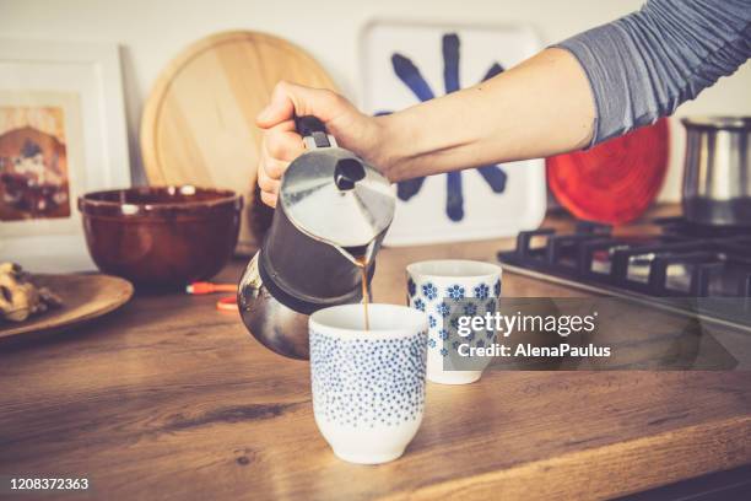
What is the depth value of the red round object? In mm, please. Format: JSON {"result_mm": 1909}
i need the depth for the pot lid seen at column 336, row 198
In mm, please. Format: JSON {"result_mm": 855}
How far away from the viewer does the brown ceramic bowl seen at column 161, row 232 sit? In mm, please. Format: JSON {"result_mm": 1292}
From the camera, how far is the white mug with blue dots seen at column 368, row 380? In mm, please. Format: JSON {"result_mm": 867}
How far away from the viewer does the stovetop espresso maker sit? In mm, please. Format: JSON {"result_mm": 955}
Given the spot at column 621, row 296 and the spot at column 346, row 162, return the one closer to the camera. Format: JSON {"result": "spot at column 346, row 162"}
